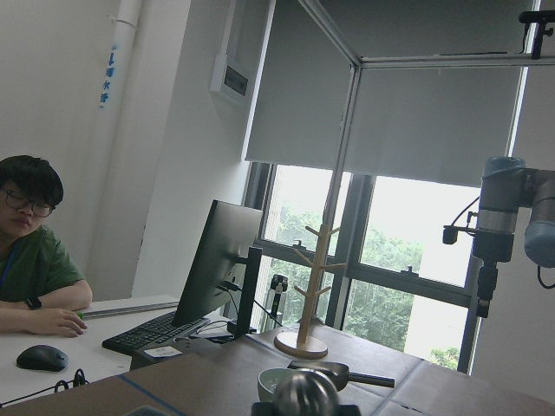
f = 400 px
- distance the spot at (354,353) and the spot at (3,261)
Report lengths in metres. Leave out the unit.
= 1.06
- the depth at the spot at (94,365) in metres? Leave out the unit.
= 1.00
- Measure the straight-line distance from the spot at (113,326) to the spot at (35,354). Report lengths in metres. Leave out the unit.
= 0.36
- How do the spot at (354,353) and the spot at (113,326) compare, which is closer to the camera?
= spot at (354,353)
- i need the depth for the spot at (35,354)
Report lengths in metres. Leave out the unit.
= 0.91
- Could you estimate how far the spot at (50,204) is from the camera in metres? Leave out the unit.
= 1.23
